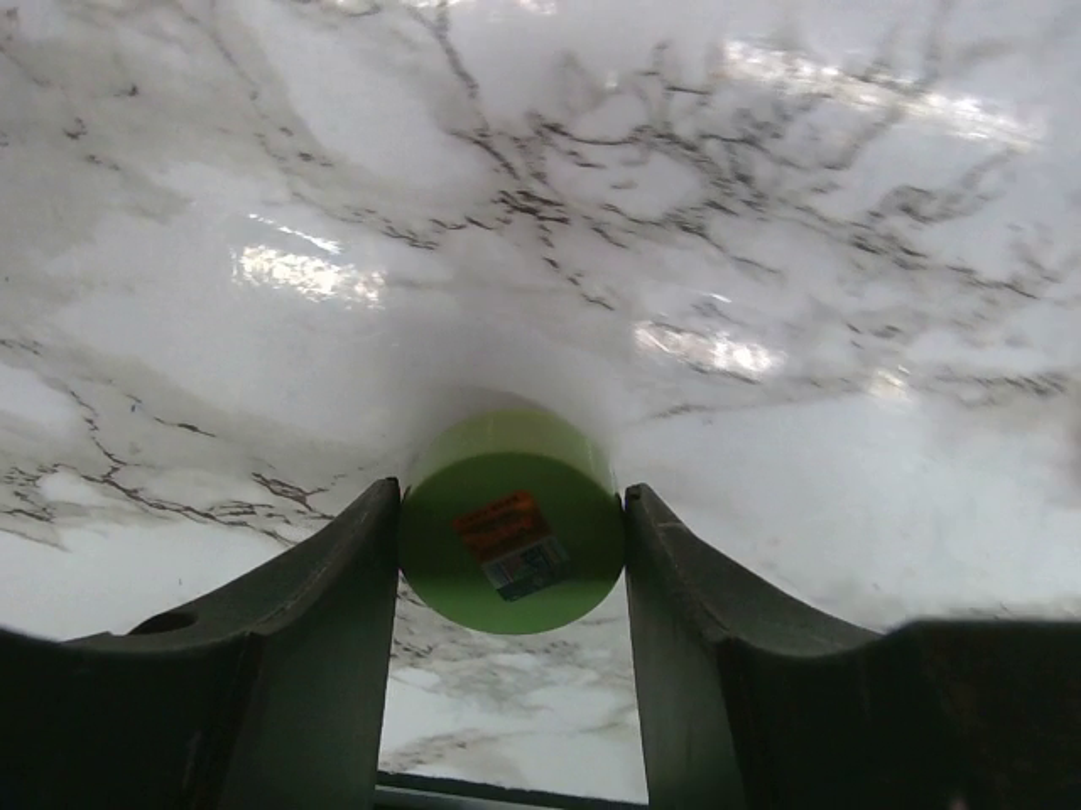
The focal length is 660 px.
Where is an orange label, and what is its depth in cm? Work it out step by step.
Pixel: (509, 523)
Opposite edges: (465, 545), (539, 511)
Size in pixels = sqrt((539 - 465)**2 + (545 - 511)**2) = 81 px
True size ~ 1.7 cm
Distance from the camera = focal length * true size / size in pixels = 660 * 1.7 / 81 = 13.9 cm
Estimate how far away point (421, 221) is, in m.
0.137
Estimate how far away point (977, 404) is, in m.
0.161
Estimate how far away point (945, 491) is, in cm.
17.2
